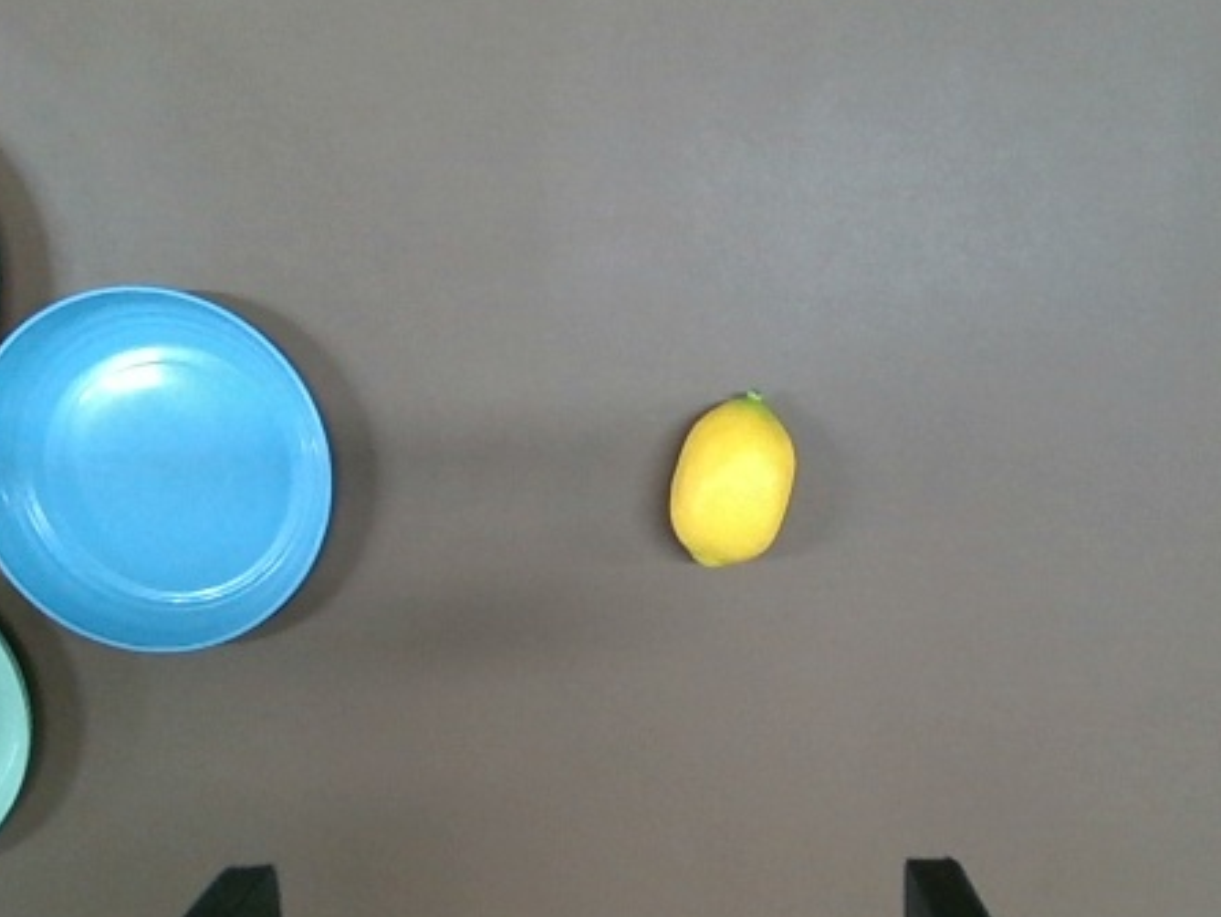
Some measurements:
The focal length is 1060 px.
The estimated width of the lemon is 6 centimeters.
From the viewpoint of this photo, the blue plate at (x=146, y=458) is 58 centimeters away.
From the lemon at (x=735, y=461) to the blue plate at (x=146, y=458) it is 33 centimeters.
